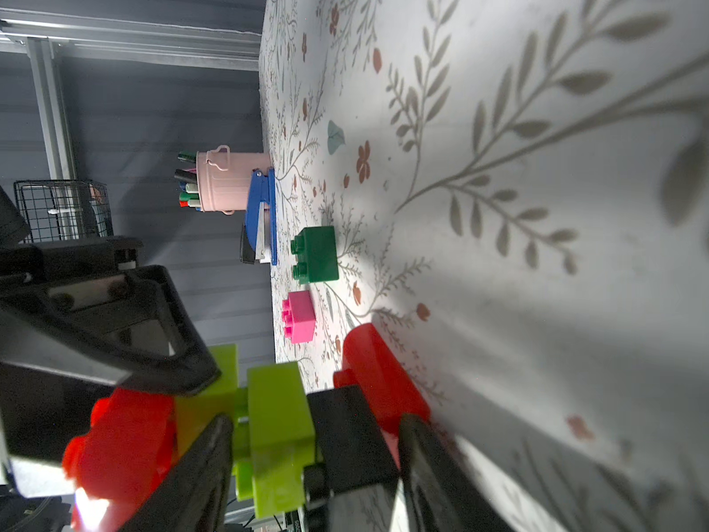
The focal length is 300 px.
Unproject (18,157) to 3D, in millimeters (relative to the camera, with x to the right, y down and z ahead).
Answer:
(-608, -183, 466)

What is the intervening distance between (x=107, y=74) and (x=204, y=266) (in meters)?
0.38

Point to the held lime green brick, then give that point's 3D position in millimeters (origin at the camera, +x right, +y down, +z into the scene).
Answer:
(225, 365), at (-48, 34, 105)

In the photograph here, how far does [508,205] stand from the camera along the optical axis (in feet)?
0.22

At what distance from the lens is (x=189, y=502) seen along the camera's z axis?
6.0cm

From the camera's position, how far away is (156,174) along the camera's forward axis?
0.55 meters

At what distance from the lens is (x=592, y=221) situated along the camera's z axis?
5.4cm

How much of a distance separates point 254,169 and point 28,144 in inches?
17.20

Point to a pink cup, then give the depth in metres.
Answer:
(230, 181), 0.447 metres

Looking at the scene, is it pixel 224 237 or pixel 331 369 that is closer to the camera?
pixel 331 369

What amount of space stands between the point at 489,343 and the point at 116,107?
71.9 cm

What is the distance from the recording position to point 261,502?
8.5 cm

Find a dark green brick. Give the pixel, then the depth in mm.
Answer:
(314,254), 178 mm

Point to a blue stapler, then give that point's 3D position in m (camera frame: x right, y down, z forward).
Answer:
(261, 221), at (-0.146, -0.064, 0.445)

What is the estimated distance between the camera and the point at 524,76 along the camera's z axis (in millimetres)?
62

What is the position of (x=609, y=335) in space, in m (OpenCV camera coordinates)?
(0.040, 0.010, 0.053)

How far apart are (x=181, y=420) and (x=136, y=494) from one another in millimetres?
22

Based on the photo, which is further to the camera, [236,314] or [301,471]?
[236,314]

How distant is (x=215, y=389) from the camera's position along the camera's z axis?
9.5 cm

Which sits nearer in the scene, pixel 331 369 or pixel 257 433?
pixel 257 433

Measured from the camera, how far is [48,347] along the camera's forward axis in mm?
93
